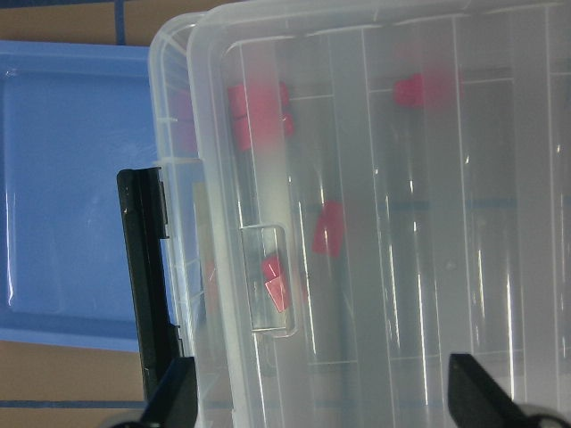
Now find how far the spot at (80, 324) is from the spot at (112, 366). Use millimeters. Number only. 64
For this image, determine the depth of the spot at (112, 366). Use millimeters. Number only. 499
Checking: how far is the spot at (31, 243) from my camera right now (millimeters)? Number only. 487
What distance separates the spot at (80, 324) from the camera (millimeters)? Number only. 488
